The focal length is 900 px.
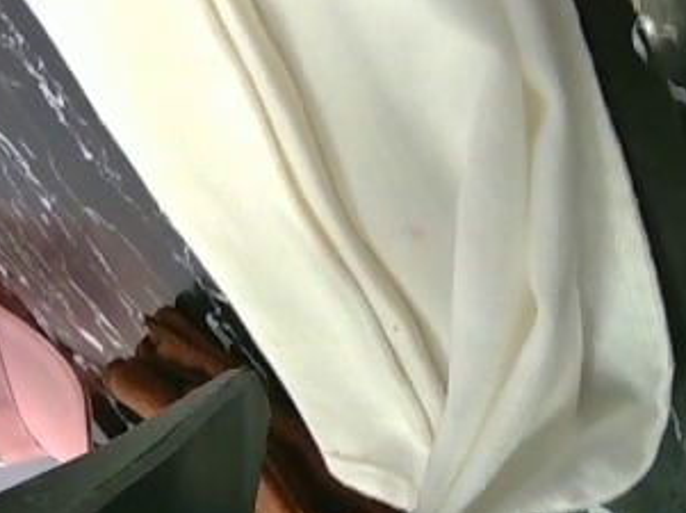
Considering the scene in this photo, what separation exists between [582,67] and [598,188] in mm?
22

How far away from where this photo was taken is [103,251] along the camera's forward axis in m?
0.435

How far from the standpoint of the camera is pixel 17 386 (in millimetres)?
675

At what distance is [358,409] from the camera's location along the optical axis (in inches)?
10.67

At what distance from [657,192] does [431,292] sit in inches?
2.88

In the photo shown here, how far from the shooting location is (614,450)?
0.588ft

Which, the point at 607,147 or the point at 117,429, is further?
the point at 117,429

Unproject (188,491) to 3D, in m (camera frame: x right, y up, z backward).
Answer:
(-0.019, -0.030, -0.118)

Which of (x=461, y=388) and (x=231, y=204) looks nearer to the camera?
(x=461, y=388)

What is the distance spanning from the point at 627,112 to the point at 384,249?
3.22 inches

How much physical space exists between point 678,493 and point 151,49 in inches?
6.47

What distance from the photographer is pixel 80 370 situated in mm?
651

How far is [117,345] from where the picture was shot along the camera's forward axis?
53.4cm

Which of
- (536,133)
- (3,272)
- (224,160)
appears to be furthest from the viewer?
(3,272)

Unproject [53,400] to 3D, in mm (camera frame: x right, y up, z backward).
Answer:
(-197, -100, -655)

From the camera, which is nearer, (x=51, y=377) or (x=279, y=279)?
(x=279, y=279)

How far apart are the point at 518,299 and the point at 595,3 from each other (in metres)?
0.056

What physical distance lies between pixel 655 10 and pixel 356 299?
12.0 cm

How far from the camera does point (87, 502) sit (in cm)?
9.5

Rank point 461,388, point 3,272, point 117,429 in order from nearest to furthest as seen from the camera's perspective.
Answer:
point 461,388 < point 3,272 < point 117,429

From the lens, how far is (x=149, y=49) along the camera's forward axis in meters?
0.221

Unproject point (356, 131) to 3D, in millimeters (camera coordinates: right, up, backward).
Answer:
(4, 27, -198)

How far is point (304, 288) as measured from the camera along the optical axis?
247mm
